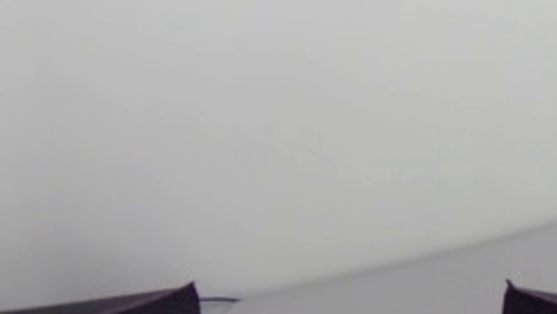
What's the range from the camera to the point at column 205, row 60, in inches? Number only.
32.2
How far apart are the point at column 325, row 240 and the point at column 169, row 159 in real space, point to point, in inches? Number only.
12.2
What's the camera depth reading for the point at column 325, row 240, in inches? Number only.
31.6
